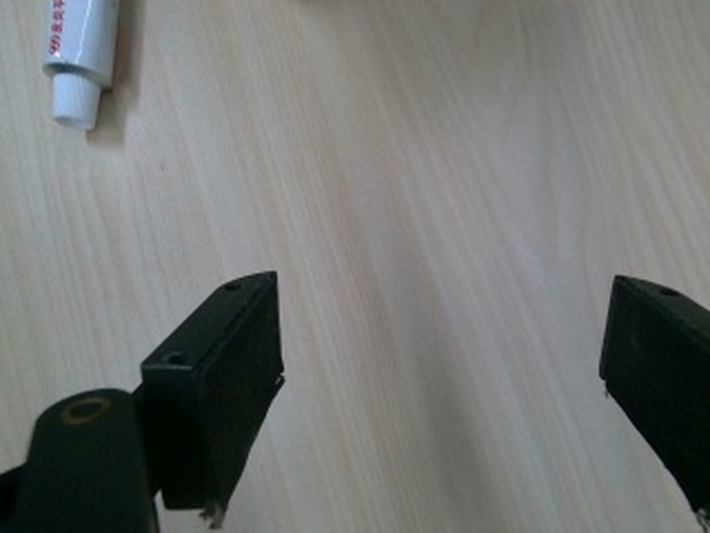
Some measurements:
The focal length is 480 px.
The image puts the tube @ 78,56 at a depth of 0.184 meters.
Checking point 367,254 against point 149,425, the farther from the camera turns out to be point 367,254.
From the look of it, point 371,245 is 0.200 meters from the camera.
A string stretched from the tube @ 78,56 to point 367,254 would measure 0.129 meters.
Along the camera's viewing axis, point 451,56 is 0.205 meters out.
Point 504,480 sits 0.194 meters from the camera.
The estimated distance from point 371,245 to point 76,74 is 0.127 meters.
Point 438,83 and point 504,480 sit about 0.169 meters from each other.
